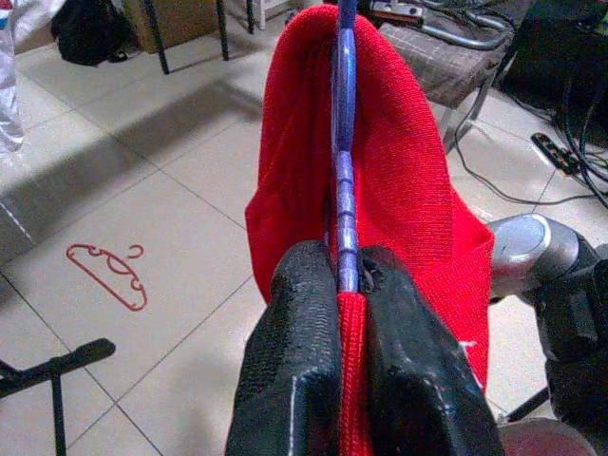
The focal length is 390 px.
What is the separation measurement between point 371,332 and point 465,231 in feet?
0.23

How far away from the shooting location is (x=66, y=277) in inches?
38.66

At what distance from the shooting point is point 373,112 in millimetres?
113

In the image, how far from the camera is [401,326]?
0.06 meters

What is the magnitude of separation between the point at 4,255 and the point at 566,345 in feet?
4.01

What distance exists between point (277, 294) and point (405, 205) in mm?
59

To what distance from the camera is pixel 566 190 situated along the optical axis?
1.32 m

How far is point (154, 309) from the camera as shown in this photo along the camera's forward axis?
958 mm

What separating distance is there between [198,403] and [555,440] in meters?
0.74

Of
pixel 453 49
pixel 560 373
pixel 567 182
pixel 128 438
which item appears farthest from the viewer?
pixel 567 182

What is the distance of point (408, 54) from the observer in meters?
1.04

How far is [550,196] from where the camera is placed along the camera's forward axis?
1295 millimetres

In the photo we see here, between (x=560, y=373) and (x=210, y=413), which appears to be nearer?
(x=560, y=373)

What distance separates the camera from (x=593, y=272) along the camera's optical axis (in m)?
0.32

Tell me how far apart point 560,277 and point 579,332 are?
6.7 cm

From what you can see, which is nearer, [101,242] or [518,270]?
[518,270]

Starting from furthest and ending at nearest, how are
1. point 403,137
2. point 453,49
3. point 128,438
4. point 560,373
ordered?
point 453,49 > point 128,438 > point 560,373 > point 403,137

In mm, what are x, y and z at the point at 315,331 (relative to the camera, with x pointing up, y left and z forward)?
(-16, -1, 61)

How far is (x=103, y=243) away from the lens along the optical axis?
105.5cm

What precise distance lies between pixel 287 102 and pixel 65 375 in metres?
0.97

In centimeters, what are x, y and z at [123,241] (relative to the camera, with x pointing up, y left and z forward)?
(-3.8, 51.1, 106.7)

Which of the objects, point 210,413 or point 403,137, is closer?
point 403,137

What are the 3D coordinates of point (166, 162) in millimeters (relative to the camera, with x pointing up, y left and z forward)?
(217, 470, 1282)
